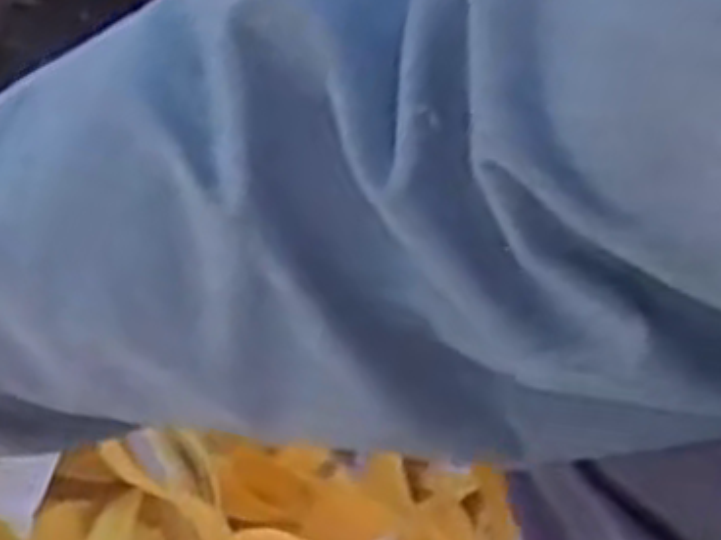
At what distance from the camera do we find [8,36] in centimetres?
114.8

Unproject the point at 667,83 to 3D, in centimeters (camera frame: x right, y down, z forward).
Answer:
(6.0, -3.7, 32.0)

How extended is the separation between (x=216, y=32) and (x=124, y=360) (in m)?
0.090

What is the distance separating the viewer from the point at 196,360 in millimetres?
405

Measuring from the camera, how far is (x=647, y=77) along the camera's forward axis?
1.059 feet

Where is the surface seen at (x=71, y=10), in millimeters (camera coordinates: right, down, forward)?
(-221, -200, 1170)

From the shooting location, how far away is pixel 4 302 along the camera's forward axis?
15.42 inches

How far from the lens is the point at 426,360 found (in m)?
0.407

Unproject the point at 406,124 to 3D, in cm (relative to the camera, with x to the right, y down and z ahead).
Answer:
(1.0, -3.4, 36.9)

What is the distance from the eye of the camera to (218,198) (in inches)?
14.99

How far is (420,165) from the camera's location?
0.370 meters

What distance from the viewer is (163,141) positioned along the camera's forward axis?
0.381 metres

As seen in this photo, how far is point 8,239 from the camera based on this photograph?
38.7 centimetres
